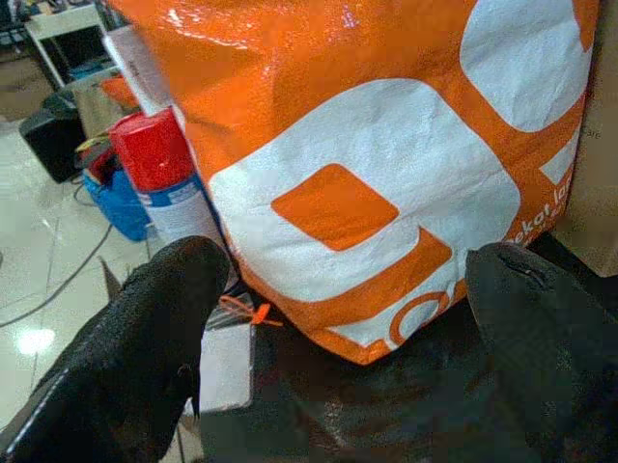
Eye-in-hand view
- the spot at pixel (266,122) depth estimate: 0.205 meters
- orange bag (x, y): (387,183)
